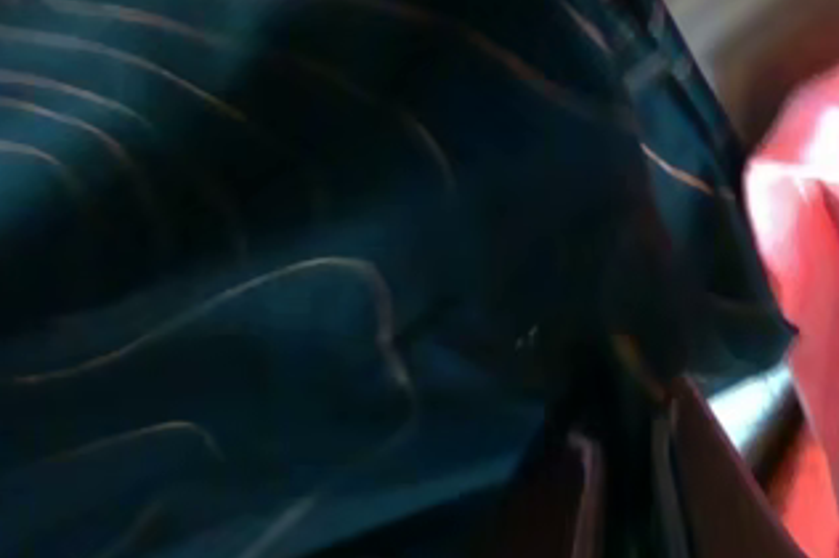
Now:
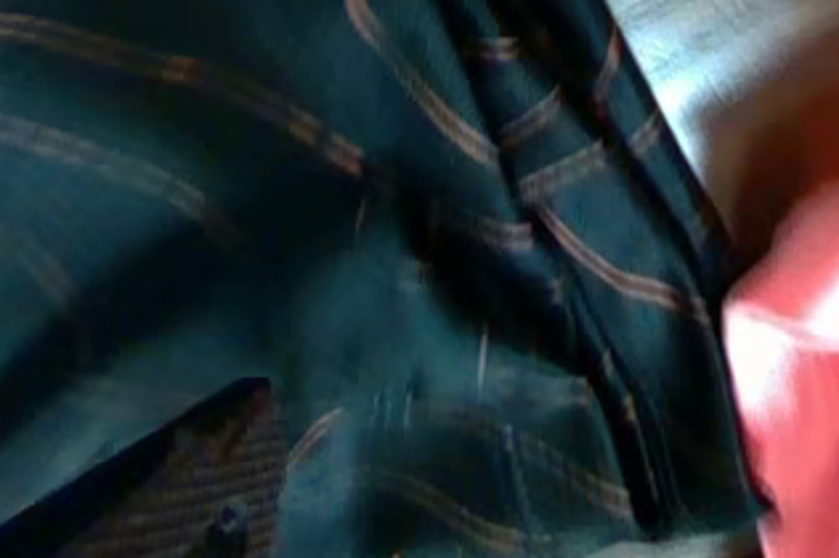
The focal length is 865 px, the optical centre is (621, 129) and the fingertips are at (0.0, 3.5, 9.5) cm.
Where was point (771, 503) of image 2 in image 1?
[794, 317]
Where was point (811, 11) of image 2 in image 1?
out of view
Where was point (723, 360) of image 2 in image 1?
[744, 220]
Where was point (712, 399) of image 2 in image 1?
[740, 258]
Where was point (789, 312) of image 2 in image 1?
[789, 159]
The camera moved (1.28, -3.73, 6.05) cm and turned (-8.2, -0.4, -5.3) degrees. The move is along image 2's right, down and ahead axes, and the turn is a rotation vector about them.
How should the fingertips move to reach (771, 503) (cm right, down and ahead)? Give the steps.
In image 1: (794, 317)
Lens distortion: small
With the camera's turn undone = (794, 317) rotated by (8.2, 0.4, 5.3) degrees = (784, 206)
Shift in y = 206 − 503 = -297 px
Pixels from centre = 206 − 129 = 77 px
Depth = (focal length × move down − pixels from centre × move ahead) ÷ shift = (865 × (-3.73) − 77 × 6.05) ÷ (-297) = (-3226.45 − 465.85) ÷ (-297) = -3692.3 ÷ (-297) = 12.4 cm
Right of the camera = (x − centre x) × depth ÷ focal length = (771 − 621) × 12.4 ÷ 865 = 2.2 cm
Down from the camera = (y − centre y) × depth ÷ focal length = (503 − 129) × 12.4 ÷ 865 = 5.4 cm
From the fingertips = (right, down, depth) − fingertips = (2.2, 5.4, 12.4) − (0.0, 3.5, 9.5) = (2.2, 1.9, 2.9) cm
If I closed now, would that point be between the fingertips? no
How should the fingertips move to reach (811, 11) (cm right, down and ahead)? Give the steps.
In image 1: out of view, so can't triangulate
Estimated depth ≈ 10.9 cm
Right of the camera = (x − centre x) × depth ÷ focal length = (811 − 621) × 10.9 ÷ 865 = 2.4 cm
Down from the camera = (y − centre y) × depth ÷ focal length = (11 − 129) × 10.9 ÷ 865 = -1.5 cm
From the fingertips = (right, down, depth) − fingertips = (2.4, -1.5, 10.9) − (0.0, 3.5, 9.5) = (2.4, -5.0, 1.4) cm
If I closed now, would that point be between the fingertips? no
